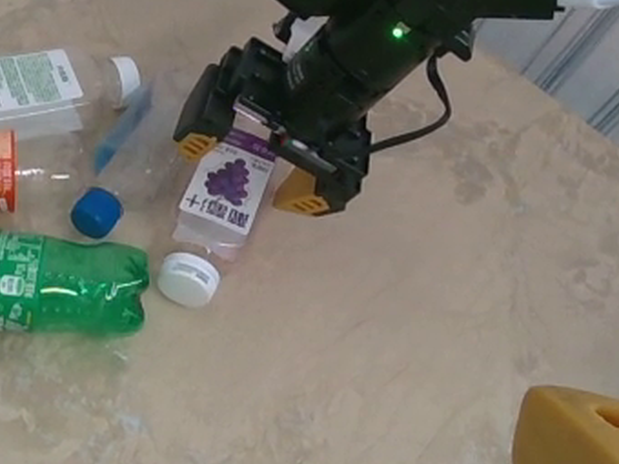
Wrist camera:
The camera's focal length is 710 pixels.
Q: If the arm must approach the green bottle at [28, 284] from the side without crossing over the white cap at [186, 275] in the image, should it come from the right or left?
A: left
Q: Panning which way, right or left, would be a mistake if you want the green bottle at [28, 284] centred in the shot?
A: right
